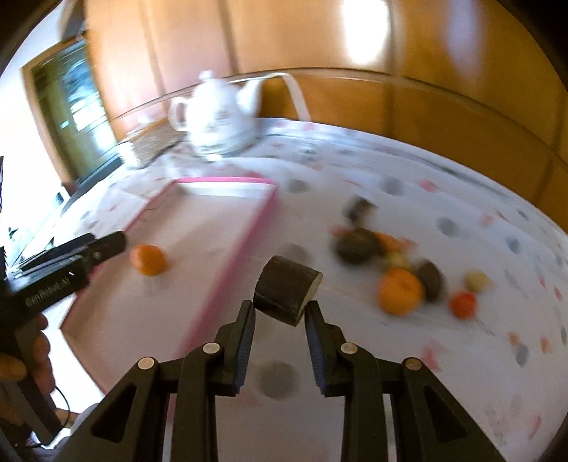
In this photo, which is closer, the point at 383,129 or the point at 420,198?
the point at 420,198

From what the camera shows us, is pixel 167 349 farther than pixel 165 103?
No

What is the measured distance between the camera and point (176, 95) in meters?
0.564

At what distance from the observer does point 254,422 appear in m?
0.124

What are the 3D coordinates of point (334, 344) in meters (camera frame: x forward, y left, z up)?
(0.081, -0.023, -0.040)

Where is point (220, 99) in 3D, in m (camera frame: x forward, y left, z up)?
(0.341, 0.113, 0.287)

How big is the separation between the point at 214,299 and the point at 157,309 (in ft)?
0.253

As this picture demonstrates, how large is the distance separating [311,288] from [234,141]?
38.8 centimetres

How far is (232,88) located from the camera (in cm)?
34.9

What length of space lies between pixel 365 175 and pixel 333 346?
0.283 metres

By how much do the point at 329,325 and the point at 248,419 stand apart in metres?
0.108

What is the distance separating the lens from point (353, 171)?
0.306 m

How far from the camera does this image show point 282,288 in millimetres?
117

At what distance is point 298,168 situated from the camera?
12.32 inches

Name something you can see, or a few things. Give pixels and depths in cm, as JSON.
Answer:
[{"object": "small red fruit", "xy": [462, 305], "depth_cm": 14.9}, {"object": "desk", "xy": [444, 355], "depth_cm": 13.5}, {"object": "dark brown cut chunk", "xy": [288, 290], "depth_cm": 11.6}]

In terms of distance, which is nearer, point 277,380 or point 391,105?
point 277,380

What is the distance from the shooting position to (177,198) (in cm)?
33.2

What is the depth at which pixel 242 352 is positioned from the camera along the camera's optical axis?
0.266ft
